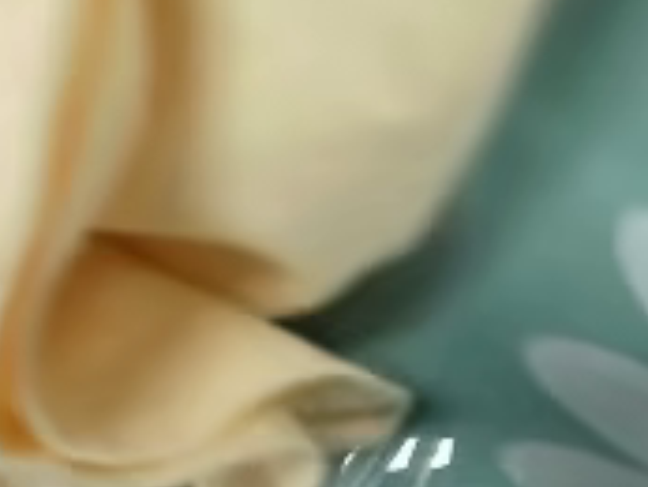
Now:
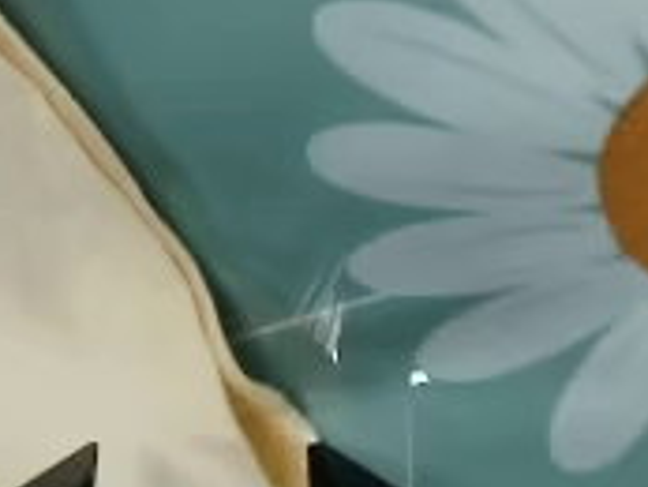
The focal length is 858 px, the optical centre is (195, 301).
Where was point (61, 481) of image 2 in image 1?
on the gripper
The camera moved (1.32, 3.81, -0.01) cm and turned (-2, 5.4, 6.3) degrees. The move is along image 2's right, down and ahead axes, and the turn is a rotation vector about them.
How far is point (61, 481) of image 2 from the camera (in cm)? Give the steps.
Match in image 1: it moves with the camera, so can't triangulate
Depth ≈ 16.8 cm
